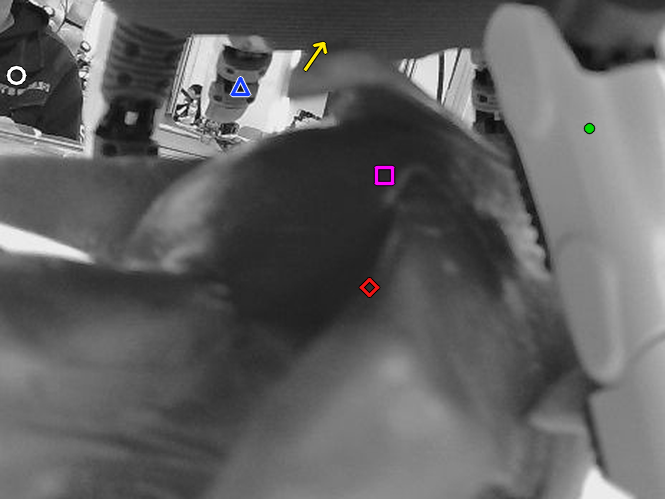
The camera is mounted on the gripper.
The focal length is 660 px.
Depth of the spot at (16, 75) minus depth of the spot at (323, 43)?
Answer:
About 1195 millimeters
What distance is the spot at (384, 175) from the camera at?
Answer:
About 101 millimeters
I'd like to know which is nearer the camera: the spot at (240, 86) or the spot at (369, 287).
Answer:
The spot at (369, 287)
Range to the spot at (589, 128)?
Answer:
About 73 millimeters
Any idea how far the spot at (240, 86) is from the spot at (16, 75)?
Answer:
About 1290 millimeters
